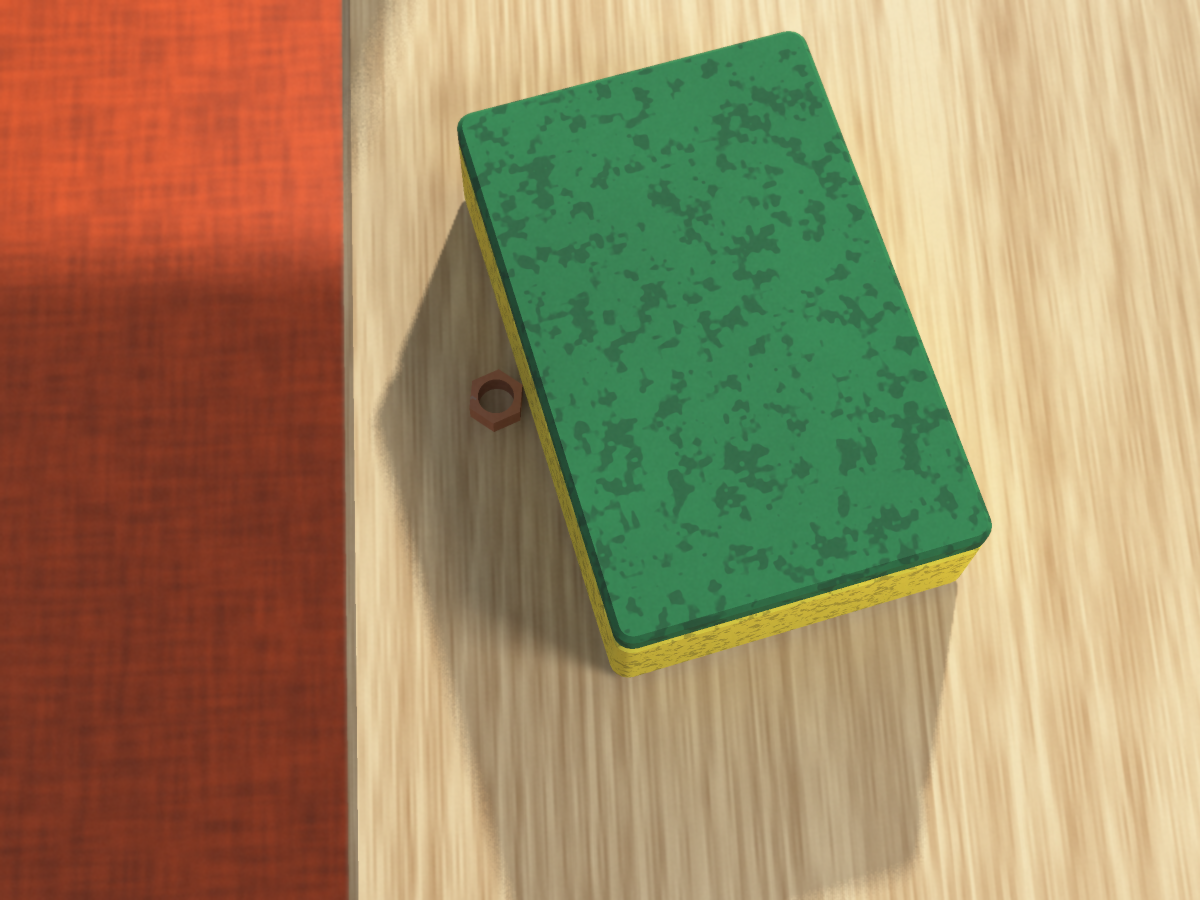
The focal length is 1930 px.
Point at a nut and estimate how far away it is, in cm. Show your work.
Location: (496, 383)
Edge pixels: (493, 431), (499, 370)
Apparent span = sqrt((499 - 493)^2 + (431 - 370)^2) = 61 px
True span ≈ 1.2 cm
Depth = focal length * true span / apparent span = 1930 * 1.2 / 61 = 38.0 cm
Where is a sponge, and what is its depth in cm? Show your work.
Location: (716, 353)
Edge pixels: (637, 69), (810, 624)
Apparent span = sqrt((810 - 637)^2 + (624 - 69)^2) = 581 px
True span ≈ 10.8 cm
Depth = focal length * true span / apparent span = 1930 * 10.8 / 581 = 35.9 cm
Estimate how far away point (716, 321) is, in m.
0.347
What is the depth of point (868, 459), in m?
0.339
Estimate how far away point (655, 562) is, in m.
0.332
